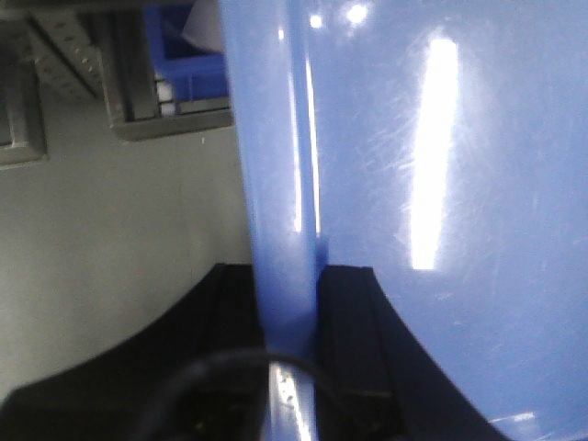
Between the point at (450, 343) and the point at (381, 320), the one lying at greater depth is the point at (450, 343).
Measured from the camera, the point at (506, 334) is 19.4 cm away.
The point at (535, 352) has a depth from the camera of 20.0 cm.
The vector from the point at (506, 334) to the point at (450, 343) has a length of 2.5 cm.
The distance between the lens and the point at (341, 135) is 15.1 cm.
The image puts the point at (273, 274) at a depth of 9.4 cm.
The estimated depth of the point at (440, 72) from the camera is 15.2 cm.
